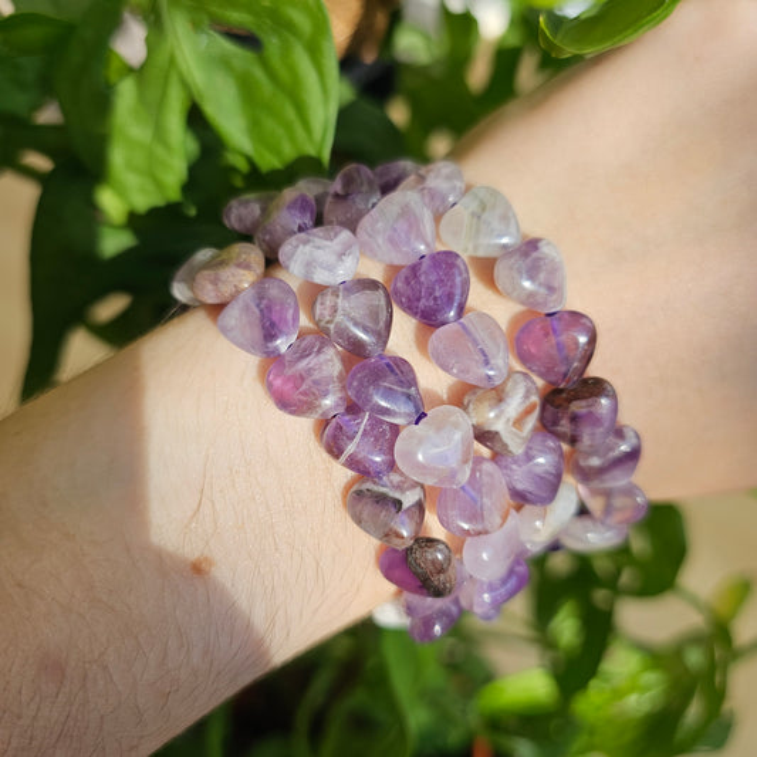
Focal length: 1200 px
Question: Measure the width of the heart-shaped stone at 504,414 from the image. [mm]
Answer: 10 millimetres.

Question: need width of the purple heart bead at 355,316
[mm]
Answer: 10 millimetres.

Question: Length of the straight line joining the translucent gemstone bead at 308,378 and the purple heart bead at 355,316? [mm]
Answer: 10 millimetres.

